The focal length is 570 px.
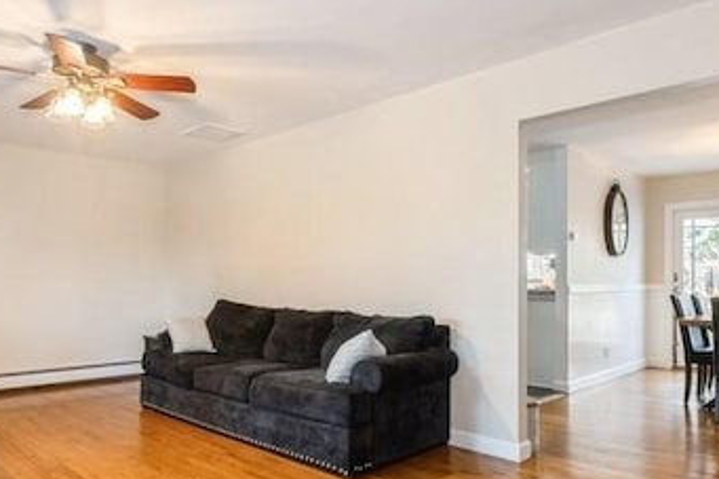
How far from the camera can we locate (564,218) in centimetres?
601

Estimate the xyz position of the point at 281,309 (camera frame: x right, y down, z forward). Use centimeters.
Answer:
(-71, 64, 504)

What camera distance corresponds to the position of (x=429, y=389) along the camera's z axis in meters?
3.74

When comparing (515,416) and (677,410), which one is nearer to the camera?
(515,416)

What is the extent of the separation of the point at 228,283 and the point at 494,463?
341 centimetres

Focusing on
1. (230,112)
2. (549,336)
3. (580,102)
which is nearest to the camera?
(580,102)

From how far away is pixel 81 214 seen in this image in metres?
6.19

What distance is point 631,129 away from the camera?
18.0ft

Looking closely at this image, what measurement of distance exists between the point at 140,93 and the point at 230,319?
6.59 ft

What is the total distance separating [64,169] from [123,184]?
0.67 meters

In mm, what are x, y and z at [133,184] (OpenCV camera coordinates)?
(-2659, -617, 6646)

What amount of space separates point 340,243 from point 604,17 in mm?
2400

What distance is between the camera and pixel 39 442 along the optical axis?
371cm

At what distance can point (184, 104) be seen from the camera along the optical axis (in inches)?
181

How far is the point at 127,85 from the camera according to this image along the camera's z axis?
3.31 m

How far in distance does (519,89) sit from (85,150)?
450 cm

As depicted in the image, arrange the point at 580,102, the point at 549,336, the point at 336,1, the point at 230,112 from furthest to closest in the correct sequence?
the point at 549,336 > the point at 230,112 > the point at 580,102 > the point at 336,1

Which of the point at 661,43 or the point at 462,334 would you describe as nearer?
the point at 661,43

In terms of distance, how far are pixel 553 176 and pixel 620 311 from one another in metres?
2.13

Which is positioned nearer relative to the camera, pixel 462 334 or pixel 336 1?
pixel 336 1

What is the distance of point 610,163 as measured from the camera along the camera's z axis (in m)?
6.94

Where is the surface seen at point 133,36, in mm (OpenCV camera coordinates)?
(-1280, -1115, 3298)

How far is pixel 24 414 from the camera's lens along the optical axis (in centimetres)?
449
